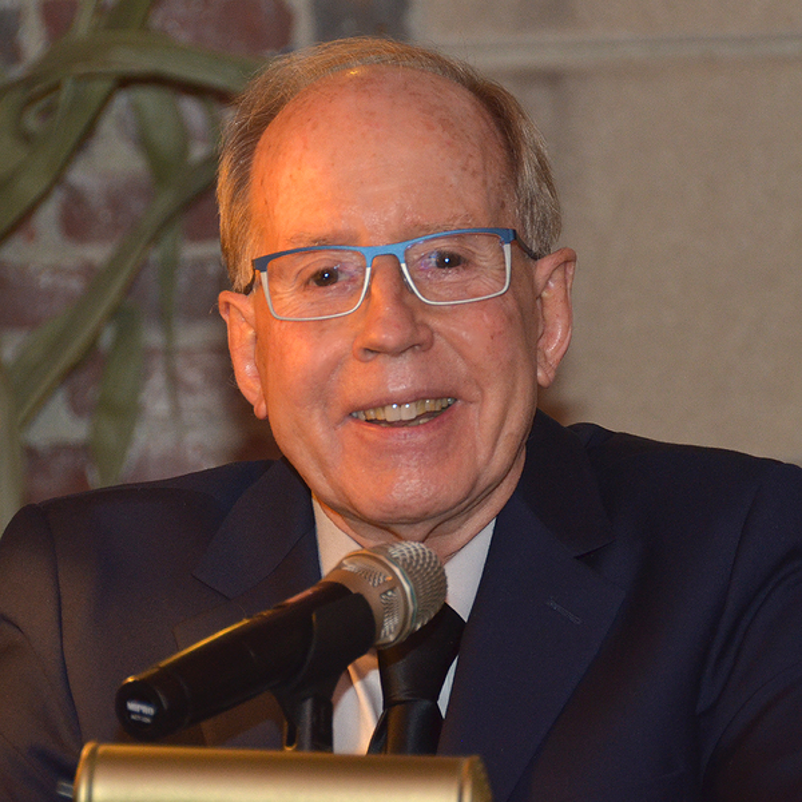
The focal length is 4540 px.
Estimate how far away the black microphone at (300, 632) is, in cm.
199.1
